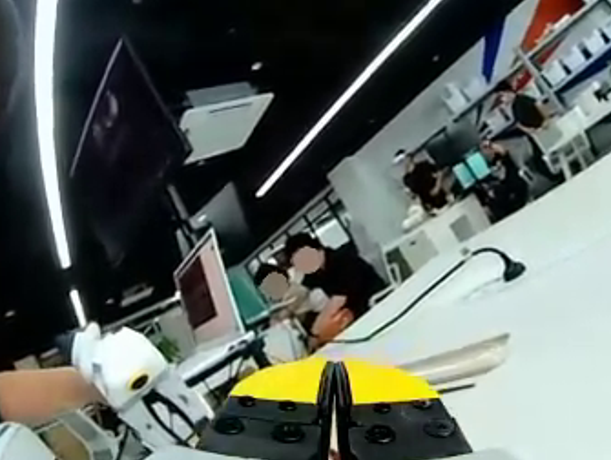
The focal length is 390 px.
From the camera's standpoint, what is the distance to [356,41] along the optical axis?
3.921 meters

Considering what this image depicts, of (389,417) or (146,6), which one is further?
(146,6)

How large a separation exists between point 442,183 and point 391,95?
1.692 meters

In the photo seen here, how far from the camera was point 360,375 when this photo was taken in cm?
9.9

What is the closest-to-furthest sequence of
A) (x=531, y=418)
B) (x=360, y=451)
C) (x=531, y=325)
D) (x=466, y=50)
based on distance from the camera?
(x=360, y=451) < (x=531, y=418) < (x=531, y=325) < (x=466, y=50)

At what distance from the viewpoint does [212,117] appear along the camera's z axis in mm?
3378

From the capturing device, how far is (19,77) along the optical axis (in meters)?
2.077

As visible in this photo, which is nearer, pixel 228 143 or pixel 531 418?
pixel 531 418

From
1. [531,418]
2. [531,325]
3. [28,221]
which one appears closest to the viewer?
[531,418]

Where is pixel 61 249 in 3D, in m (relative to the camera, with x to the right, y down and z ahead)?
(-2.945, 0.314, 3.954)

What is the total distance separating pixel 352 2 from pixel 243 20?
1174 millimetres

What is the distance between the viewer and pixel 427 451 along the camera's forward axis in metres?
0.066

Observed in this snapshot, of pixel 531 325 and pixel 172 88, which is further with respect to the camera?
pixel 172 88

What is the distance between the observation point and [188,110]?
3169 millimetres

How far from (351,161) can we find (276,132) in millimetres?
1603

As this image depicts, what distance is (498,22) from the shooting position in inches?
170.47

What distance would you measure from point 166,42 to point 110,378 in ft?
10.265

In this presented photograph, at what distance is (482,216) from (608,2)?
3301 mm

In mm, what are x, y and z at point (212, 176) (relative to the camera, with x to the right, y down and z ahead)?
(-1220, -683, 4878)

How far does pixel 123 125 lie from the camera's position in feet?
2.911

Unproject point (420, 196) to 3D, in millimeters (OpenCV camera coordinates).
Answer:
(1455, -415, 4706)

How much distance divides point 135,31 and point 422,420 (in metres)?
3.174

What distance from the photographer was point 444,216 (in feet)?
12.624
